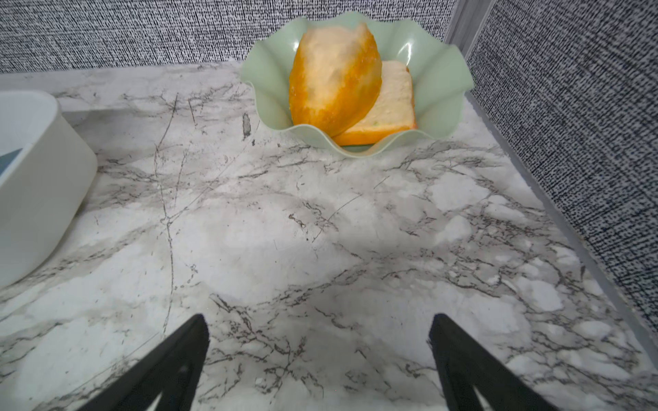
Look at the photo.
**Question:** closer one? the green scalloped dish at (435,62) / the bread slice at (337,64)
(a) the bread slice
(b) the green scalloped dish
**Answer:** (a)

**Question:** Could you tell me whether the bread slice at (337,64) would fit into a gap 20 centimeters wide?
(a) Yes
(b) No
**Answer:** (a)

